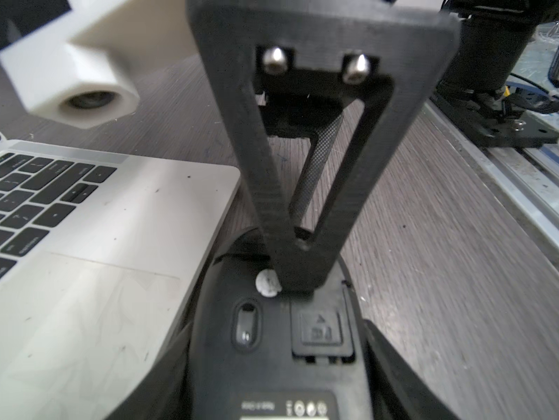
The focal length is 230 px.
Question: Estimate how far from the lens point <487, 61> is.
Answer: Estimated at 23.5 cm.

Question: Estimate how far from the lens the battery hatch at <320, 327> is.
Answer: Estimated at 7.4 cm.

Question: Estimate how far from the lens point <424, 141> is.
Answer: Estimated at 21.7 cm.

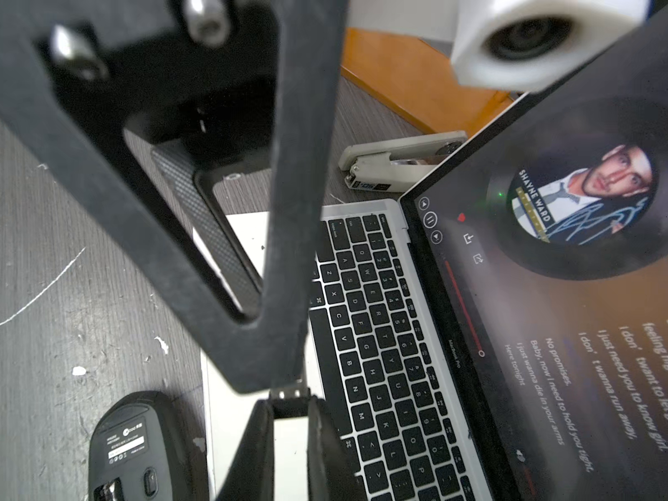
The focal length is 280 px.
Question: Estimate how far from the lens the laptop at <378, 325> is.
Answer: Estimated at 26.2 cm.

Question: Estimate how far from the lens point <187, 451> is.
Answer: Estimated at 18.8 cm.

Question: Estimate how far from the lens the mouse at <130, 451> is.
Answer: Estimated at 16.3 cm.

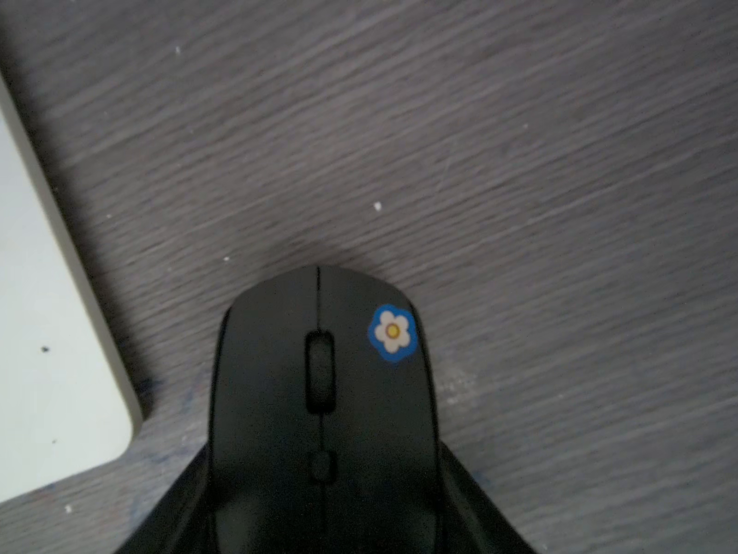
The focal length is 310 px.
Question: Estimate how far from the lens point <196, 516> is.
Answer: Estimated at 5.6 cm.

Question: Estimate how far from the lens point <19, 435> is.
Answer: Estimated at 8.3 cm.

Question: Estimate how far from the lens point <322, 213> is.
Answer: Estimated at 9.1 cm.

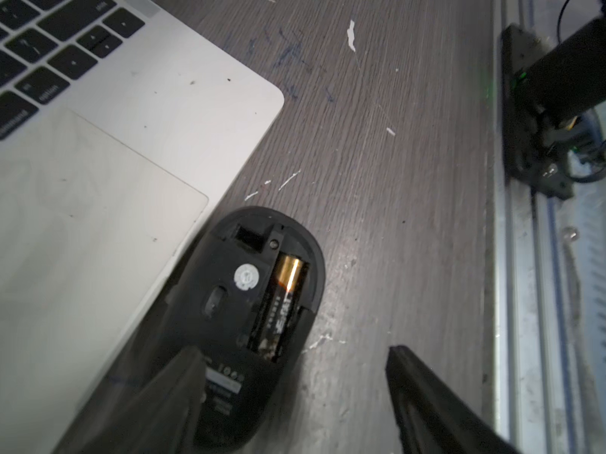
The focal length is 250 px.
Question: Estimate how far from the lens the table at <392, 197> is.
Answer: Estimated at 18.6 cm.

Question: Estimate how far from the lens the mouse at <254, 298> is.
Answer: Estimated at 10.5 cm.

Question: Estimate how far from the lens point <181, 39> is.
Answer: Estimated at 15.4 cm.

